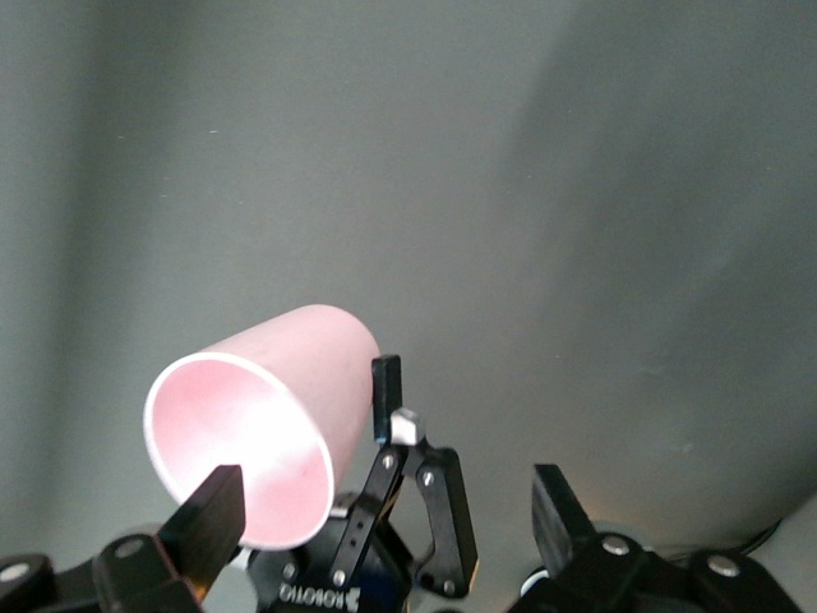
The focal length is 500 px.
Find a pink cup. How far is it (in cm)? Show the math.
Position in the image: (213, 402)
Edges: (161, 373), (352, 452)
Apparent size = √((352 − 161)² + (452 − 373)²) = 207 px
Actual size ≈ 8.6 cm
Depth = focal length × actual size / apparent size = 500 × 8.6 / 207 = 20.8 cm
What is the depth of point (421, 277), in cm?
60.4
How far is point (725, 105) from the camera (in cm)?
49.6
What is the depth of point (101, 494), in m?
0.823
